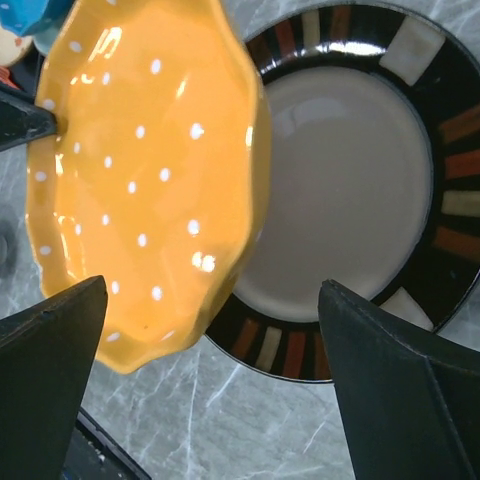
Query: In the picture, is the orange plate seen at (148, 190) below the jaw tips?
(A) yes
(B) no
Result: (B) no
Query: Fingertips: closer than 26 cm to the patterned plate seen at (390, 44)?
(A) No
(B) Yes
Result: (B) Yes
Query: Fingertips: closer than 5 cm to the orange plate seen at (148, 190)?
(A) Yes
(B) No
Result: (B) No
